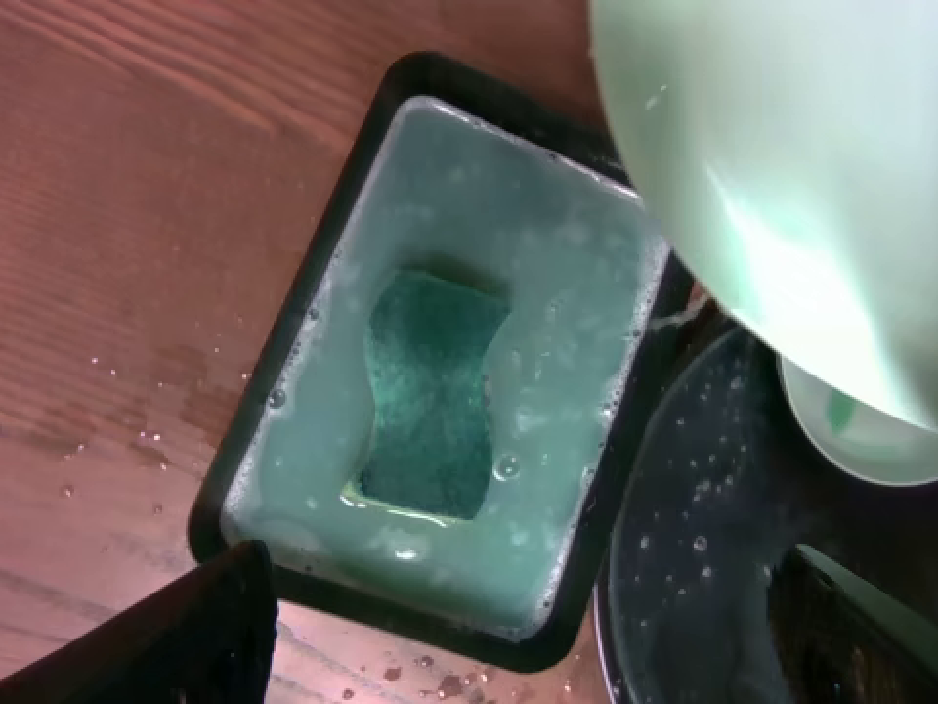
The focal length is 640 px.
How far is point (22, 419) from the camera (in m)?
0.296
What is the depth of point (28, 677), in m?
0.057
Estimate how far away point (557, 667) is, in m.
0.344
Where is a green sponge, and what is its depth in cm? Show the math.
Pixel: (432, 392)
Endpoints: (417, 510), (443, 278)
Size in the image = √((443 − 417)² + (510 − 278)²) = 233 px
True size ≈ 11.6 cm
Distance from the camera = focal length × true size ÷ size in the image = 640 × 11.6 ÷ 233 = 31.9 cm
